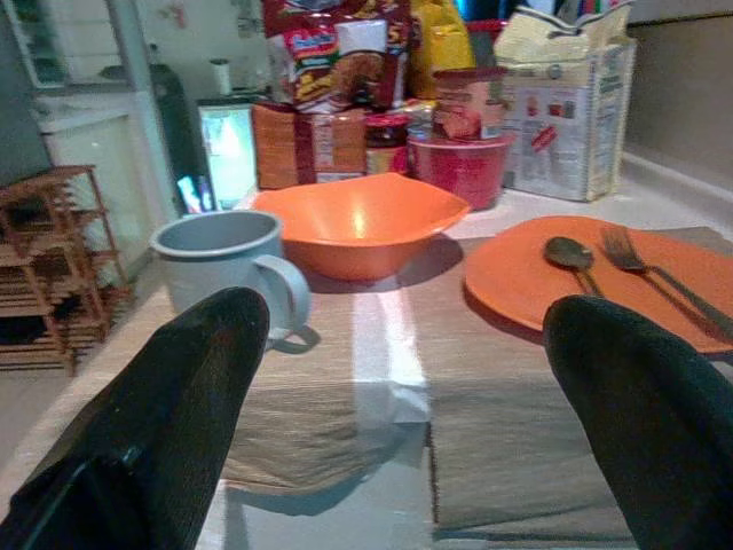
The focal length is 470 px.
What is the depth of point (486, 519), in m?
0.34
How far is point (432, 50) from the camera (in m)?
0.60
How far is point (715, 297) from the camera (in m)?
0.34
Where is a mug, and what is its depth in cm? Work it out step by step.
Location: (225, 261)
Edges: (172, 301), (285, 259)
Size in pixels = √((285 − 172)² + (301 − 259)²) = 121 px
Physical size ≈ 7.7 cm
Distance from the camera = focal length × physical size ÷ size in pixels = 470 × 7.7 ÷ 121 = 29.9 cm
